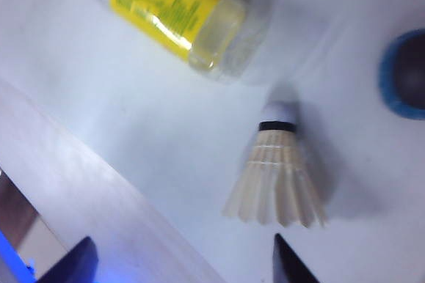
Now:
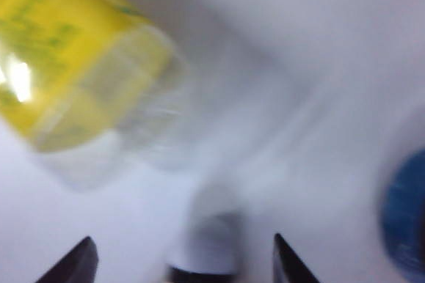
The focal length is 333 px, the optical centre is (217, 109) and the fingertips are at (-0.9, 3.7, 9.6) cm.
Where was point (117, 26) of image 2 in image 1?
out of view
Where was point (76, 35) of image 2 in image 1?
[199, 4]
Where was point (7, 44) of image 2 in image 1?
[172, 17]
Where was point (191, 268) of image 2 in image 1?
[272, 119]
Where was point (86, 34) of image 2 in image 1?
[203, 2]
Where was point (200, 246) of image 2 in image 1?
[276, 109]
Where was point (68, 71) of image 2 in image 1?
[198, 21]
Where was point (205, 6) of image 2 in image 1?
out of view
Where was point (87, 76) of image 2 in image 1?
[207, 22]
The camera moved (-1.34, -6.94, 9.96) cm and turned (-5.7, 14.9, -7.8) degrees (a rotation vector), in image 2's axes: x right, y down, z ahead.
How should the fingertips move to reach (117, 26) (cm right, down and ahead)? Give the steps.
Match in image 1: out of view, so can't triangulate
Estimated depth ≈ 9.5 cm
Right of the camera = (x − centre x) × depth ÷ focal length = (117 − 217) × 9.5 ÷ 333 = -2.9 cm
Down from the camera = (y − centre y) × depth ÷ focal length = (26 − 109) × 9.5 ÷ 333 = -2.4 cm
Offset = (right, down, depth) − fingertips = (-2.9, -2.4, 9.5) − (-0.9, 3.7, 9.6) = (-2.0, -6.1, -0.1) cm
Is that point where the fingertips would close? no
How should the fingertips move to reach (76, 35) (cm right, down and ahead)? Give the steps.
Match in image 1: (199, 4)
Lens distortion: small
With the camera's turn undone = (199, 4) rotated by (5.7, -14.9, 7.8) degrees = (125, -47)
Shift in y = -47 − 35 = -82 px
Pixels from centre = -47 − 109 = -156 px
Depth = (focal length × move down − pixels from centre × move ahead) ÷ shift = (333 × (-6.94) − (-156) × 9.96) ÷ (-82) = (-2311.02 − (-1553.76)) ÷ (-82) = -757.26 ÷ (-82) = 9.2 cm
Right of the camera = (x − centre x) × depth ÷ focal length = (76 − 217) × 9.2 ÷ 333 = -3.9 cm
Down from the camera = (y − centre y) × depth ÷ focal length = (35 − 109) × 9.2 ÷ 333 = -2.0 cm
Offset = (right, down, depth) − fingertips = (-3.9, -2.0, 9.2) − (-0.9, 3.7, 9.6) = (-3.0, -5.7, -0.4) cm
Is that point where the fingertips would close? no
